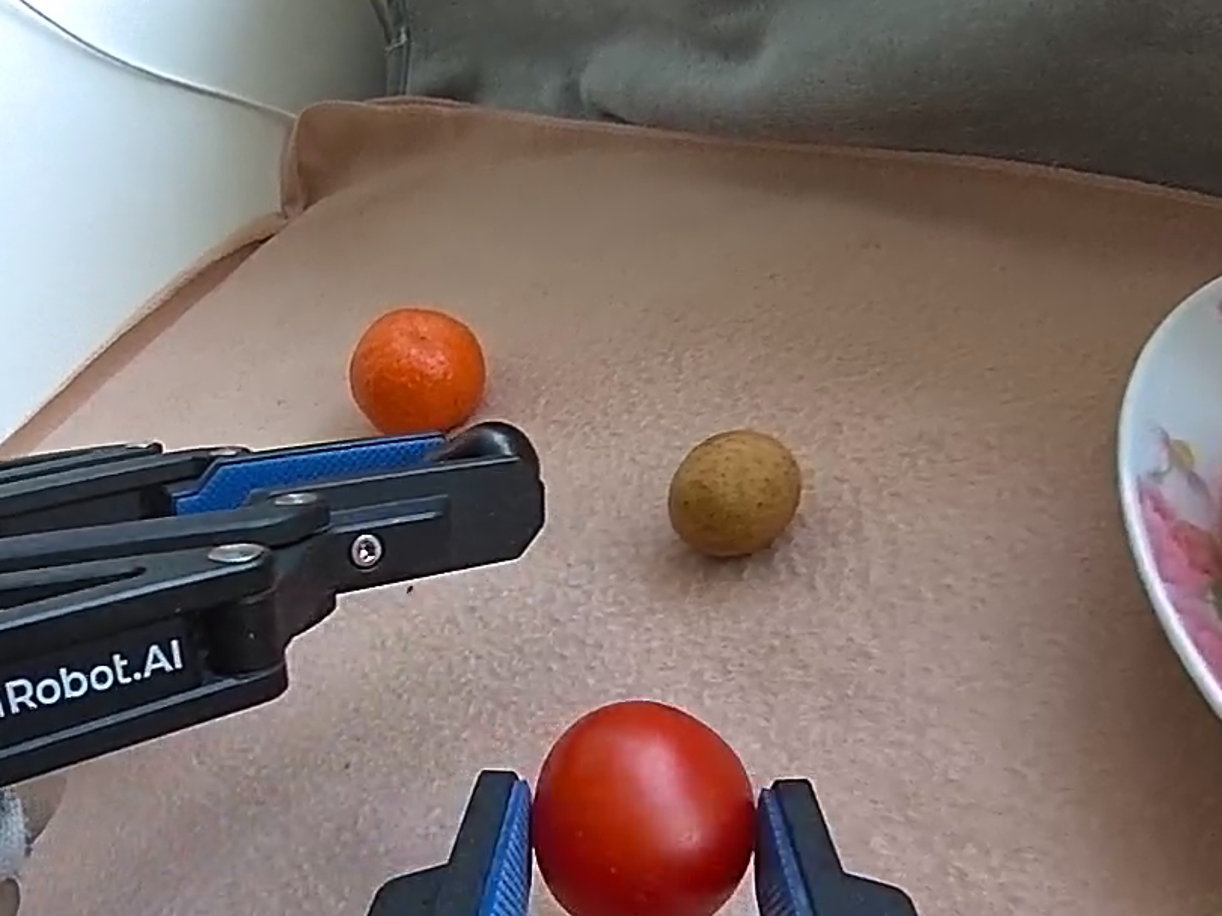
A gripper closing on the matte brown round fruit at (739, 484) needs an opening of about 2.8 cm.
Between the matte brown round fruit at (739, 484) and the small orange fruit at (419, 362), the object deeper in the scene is the small orange fruit.
